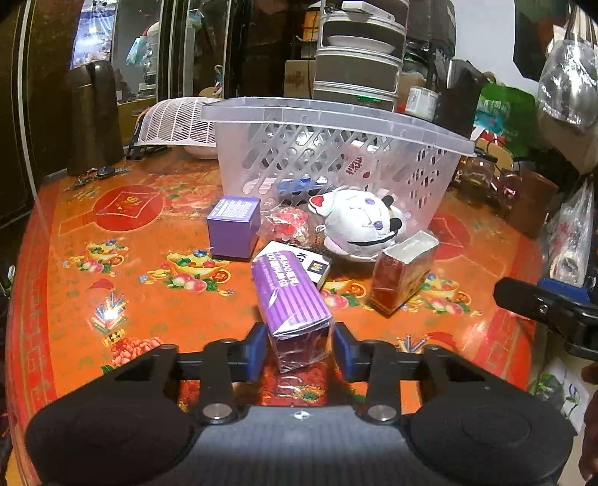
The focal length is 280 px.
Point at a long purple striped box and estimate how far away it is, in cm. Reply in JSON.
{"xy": [292, 299], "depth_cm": 15.2}
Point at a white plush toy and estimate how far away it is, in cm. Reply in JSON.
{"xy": [361, 221], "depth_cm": 22.3}
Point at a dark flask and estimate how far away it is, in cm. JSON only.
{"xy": [93, 118], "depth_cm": 40.6}
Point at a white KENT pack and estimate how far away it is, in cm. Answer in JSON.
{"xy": [316, 266], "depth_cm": 22.1}
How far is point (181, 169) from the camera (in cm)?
45.0
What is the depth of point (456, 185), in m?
0.47
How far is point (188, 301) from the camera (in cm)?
20.4
